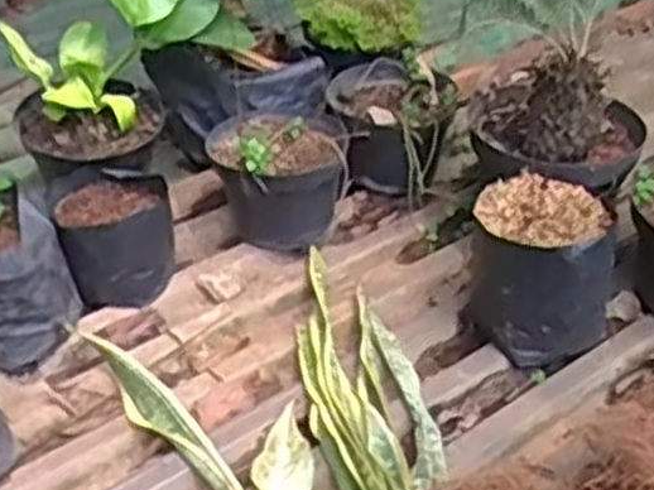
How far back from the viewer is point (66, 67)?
47.72 inches

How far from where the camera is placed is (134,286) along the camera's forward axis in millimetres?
1183

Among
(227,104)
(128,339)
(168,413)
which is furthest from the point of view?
(227,104)

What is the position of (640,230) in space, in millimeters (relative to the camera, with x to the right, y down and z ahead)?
(348, -17, 1105)

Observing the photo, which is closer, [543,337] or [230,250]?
[543,337]

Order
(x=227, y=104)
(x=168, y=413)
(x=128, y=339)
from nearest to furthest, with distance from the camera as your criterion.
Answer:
(x=168, y=413) → (x=128, y=339) → (x=227, y=104)

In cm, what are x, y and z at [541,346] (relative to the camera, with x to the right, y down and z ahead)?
(23.3, 11.0, 108.3)

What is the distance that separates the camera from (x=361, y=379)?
107.1 centimetres

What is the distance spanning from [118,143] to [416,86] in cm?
38.9

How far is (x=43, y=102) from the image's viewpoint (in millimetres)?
1209

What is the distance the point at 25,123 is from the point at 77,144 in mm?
67

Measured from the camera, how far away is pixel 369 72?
1.37 m

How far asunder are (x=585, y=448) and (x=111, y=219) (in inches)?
22.85

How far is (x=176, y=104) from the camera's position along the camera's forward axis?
134.8 centimetres

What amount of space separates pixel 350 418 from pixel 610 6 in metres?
1.18

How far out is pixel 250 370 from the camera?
111.3 centimetres

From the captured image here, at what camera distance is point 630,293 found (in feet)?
3.83

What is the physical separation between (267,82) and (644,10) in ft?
2.93

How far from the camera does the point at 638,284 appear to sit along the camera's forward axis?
1164mm

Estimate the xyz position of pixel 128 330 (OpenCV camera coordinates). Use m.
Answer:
(-0.226, 0.098, 1.173)

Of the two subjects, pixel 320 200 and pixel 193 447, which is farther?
pixel 320 200

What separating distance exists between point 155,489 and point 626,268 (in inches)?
22.85

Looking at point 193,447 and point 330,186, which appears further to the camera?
point 330,186
